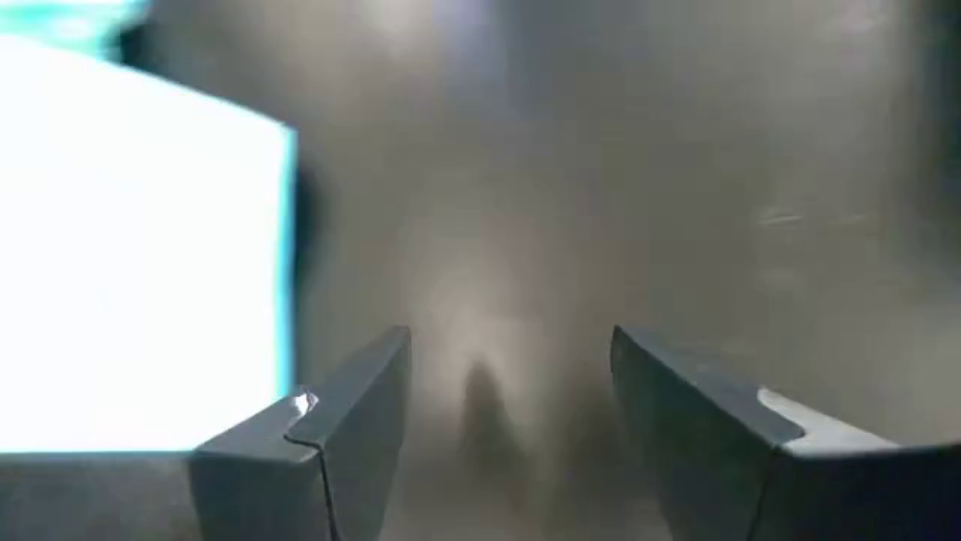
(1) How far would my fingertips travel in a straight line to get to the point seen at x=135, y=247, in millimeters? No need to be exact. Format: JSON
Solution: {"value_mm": 126}
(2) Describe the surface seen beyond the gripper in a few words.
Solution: A shiny, grey-brown surface.
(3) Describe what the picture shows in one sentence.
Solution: Two dark gripper fingers are open above a blurry, shiny grey-brown surface, with a bright white shape with a cyan edge on the left.
